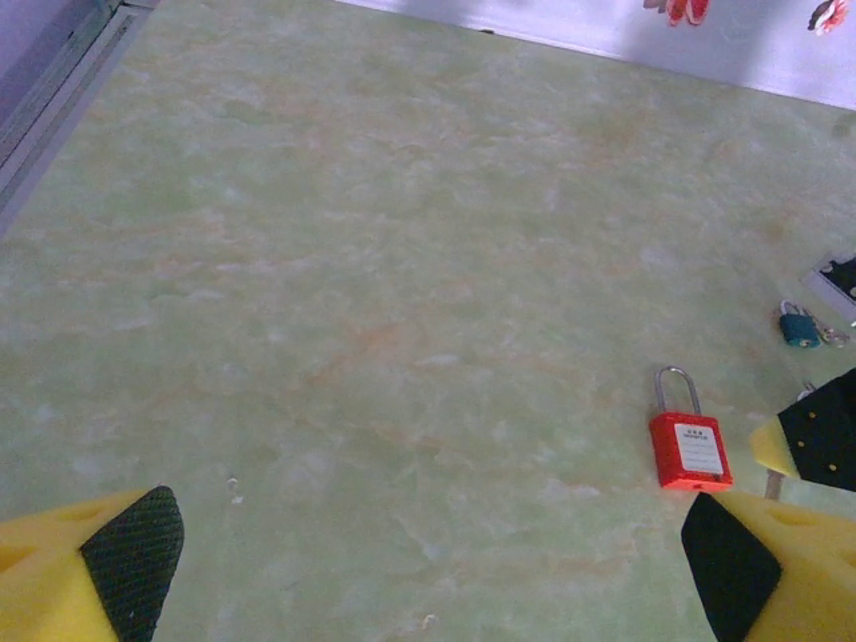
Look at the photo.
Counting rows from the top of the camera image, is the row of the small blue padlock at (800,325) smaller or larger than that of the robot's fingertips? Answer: smaller
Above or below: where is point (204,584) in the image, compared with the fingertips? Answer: below
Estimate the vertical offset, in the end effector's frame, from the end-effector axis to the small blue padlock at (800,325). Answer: 13.6 cm down
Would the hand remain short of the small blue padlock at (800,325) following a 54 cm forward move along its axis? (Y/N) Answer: N
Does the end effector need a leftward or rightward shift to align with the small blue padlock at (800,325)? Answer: right
